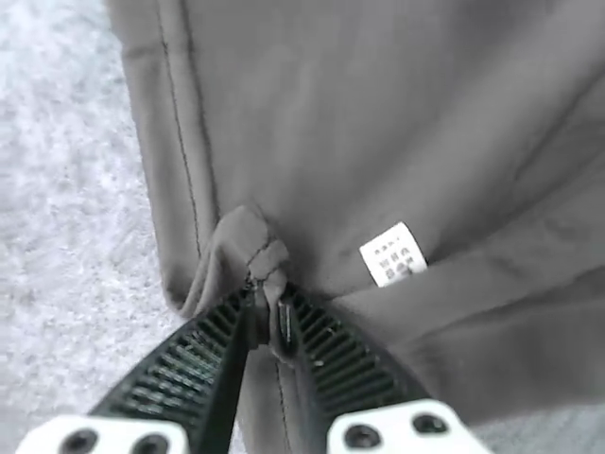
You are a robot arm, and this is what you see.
measured depth of point x=467, y=216:
119 millimeters.
point x=436, y=195 distance to camera:
118 millimeters.
camera depth of point x=342, y=327:
103 millimeters.
true distance point x=436, y=195 to point x=498, y=222:
21 millimeters.
